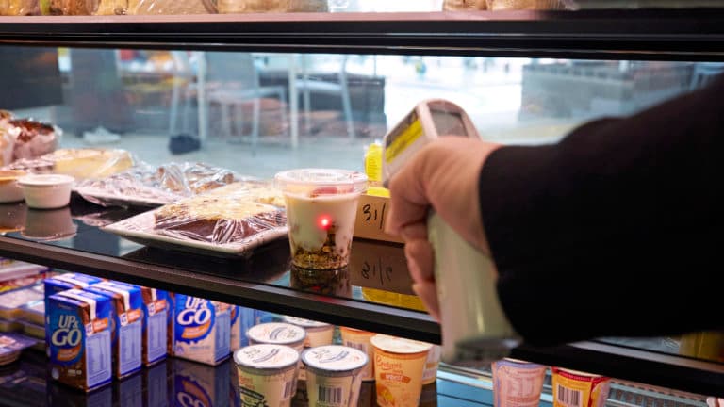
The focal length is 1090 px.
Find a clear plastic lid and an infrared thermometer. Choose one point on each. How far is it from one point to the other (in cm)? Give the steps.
Clear plastic lid: pixel (320, 182), depth ≈ 105.3 cm
Infrared thermometer: pixel (452, 252), depth ≈ 81.4 cm
Offset across the image ≈ 12.1 cm
Depth offset = 105.3 − 81.4 = 23.9 cm
Total distance = √(offset across the image² + depth offset²) = √(12.1² + 23.9²) = 26.8 cm
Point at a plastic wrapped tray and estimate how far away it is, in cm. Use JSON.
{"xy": [212, 221], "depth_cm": 114.2}
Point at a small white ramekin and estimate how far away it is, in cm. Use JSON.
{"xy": [46, 190], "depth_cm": 130.4}
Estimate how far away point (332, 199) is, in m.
1.045
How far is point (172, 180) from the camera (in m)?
1.354
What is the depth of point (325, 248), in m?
1.056
